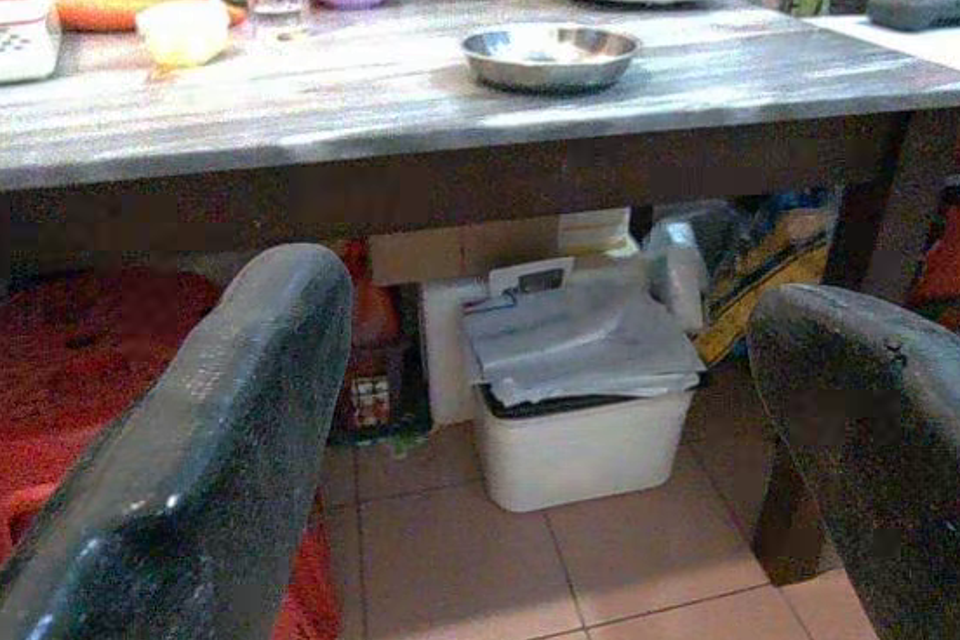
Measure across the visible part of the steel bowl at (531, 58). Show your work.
Physical size ≈ 13.3 cm
Opposite edges: (466, 58), (632, 58)
Apparent size = 632 - 466 = 166 px
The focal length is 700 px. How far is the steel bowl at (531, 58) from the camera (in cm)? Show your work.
Depth = focal length · physical size / apparent size = 700 · 13.3 / 166 = 56.1 cm
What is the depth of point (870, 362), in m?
0.077
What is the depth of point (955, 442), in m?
0.064
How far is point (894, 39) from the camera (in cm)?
80.7
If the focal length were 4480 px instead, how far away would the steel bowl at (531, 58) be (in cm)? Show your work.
Depth = focal length · physical size / apparent size = 4480 · 13.3 / 166 = 358.9 cm
